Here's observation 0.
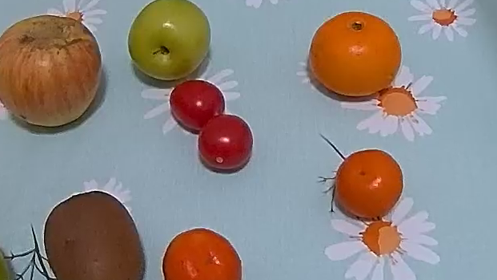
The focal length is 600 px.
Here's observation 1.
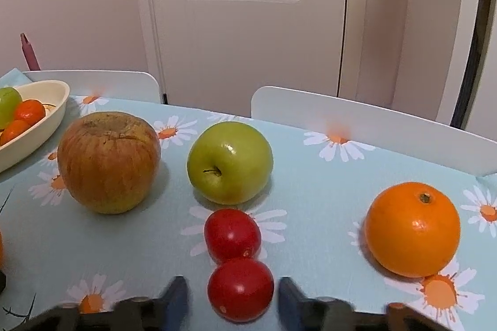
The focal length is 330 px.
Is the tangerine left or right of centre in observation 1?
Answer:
right
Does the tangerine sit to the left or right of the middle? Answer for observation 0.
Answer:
right
